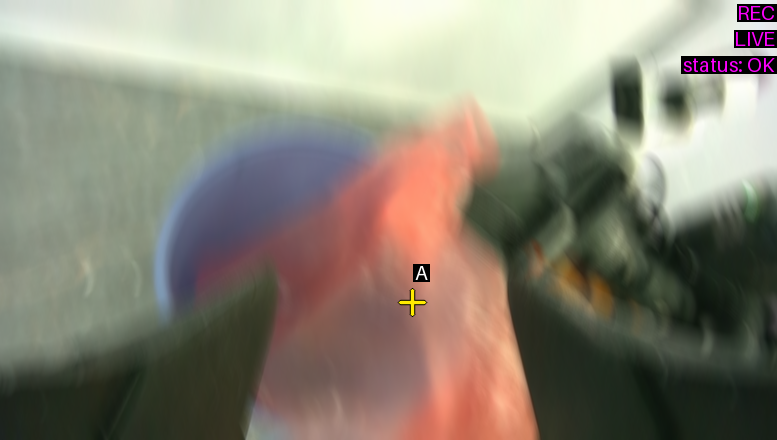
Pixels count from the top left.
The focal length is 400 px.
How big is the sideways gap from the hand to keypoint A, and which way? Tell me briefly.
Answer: I'd say 1.2 cm to the right.
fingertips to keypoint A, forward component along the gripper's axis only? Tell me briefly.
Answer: Approx. 2.2 cm.
